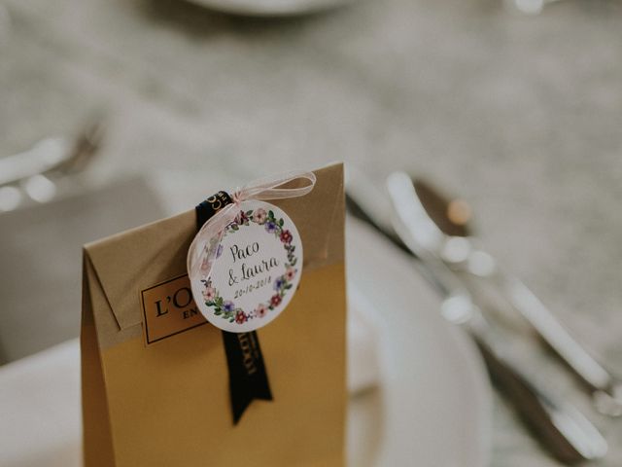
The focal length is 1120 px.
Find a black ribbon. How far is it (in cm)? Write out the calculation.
Location: (238, 342)
Edges: (211, 197), (238, 420)
Span in the image = √((238 − 211)² + (420 − 197)²) = 225 px
True span ≈ 8.1 cm
Depth = focal length × true span ÷ span in the image = 1120 × 8.1 ÷ 225 = 40.3 cm
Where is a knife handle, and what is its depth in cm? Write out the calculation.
Location: (544, 413)
Edges: (473, 337), (594, 458)
Span in the image = √((594 − 473)² + (458 − 337)²) = 171 px
True span ≈ 7.7 cm
Depth = focal length × true span ÷ span in the image = 1120 × 7.7 ÷ 171 = 50.4 cm
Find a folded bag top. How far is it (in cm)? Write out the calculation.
Location: (176, 238)
Edges: (98, 279), (341, 207)
Span in the image = √((341 − 98)² + (279 − 207)²) = 253 px
True span ≈ 8.2 cm
Depth = focal length × true span ÷ span in the image = 1120 × 8.2 ÷ 253 = 36.3 cm
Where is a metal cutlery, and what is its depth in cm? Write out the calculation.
Location: (467, 314)
Edges: (355, 180), (584, 458)
Span in the image = √((584 − 355)² + (458 − 180)²) = 360 px
True span ≈ 16.8 cm
Depth = focal length × true span ÷ span in the image = 1120 × 16.8 ÷ 360 = 52.3 cm
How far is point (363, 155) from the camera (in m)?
0.671
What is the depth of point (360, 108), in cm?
70.9
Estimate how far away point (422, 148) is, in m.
0.683
